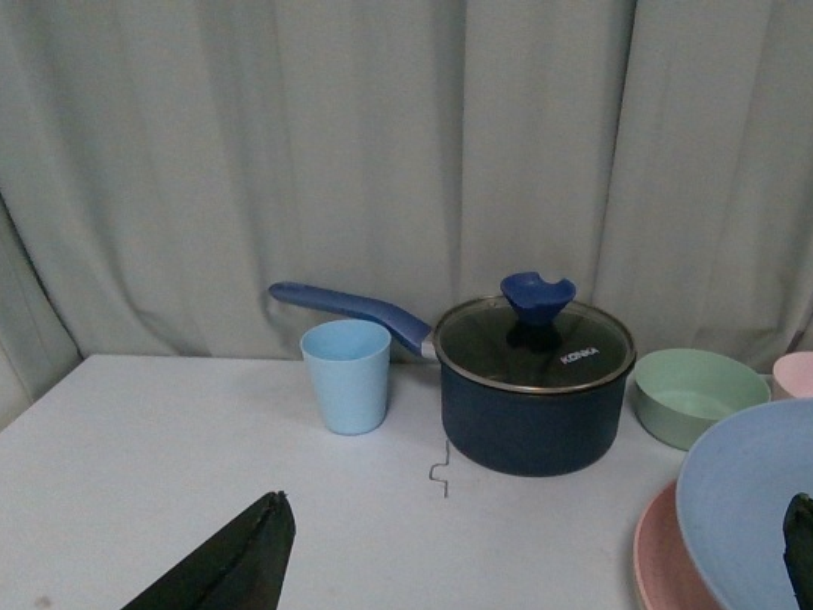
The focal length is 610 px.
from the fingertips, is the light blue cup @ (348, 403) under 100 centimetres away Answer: Yes.
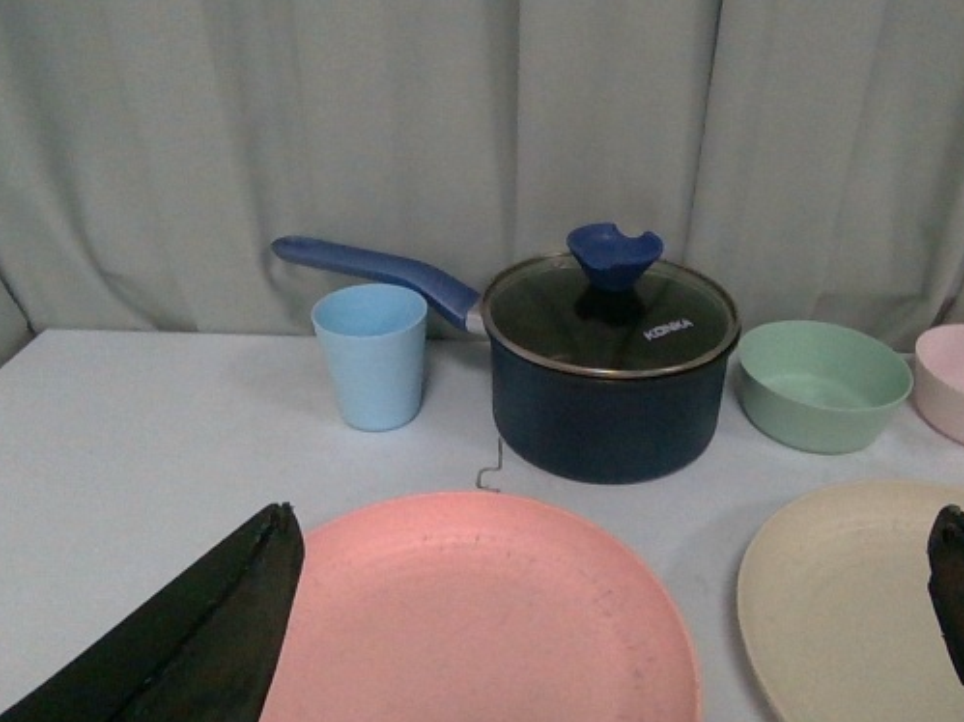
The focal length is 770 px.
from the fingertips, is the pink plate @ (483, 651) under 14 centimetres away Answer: No.
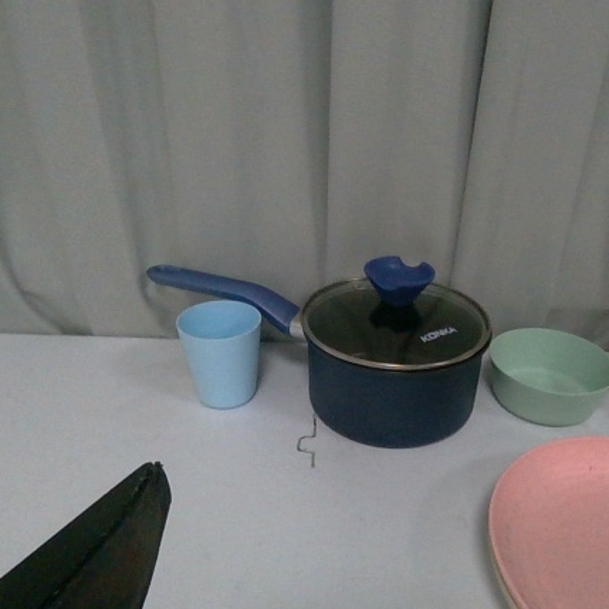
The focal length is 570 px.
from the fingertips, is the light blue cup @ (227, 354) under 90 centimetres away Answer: Yes.
